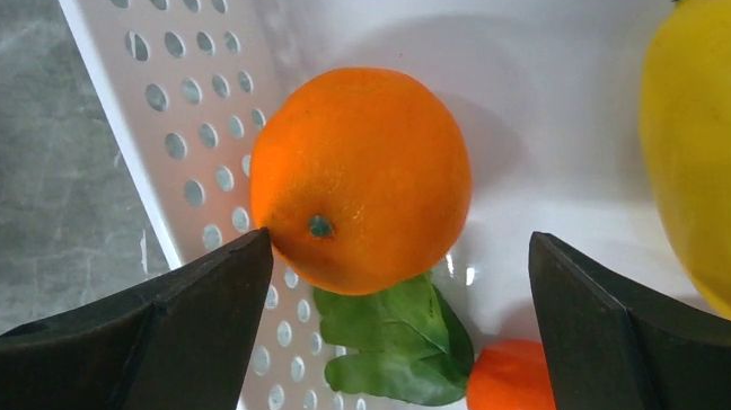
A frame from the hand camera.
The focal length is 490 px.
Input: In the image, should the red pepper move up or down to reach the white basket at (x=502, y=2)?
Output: up
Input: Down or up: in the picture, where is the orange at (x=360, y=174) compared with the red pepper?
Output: up
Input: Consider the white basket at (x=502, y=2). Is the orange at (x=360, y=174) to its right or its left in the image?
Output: left
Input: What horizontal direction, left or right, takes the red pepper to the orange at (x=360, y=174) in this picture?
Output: left
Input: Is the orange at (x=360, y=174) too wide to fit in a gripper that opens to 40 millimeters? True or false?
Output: true
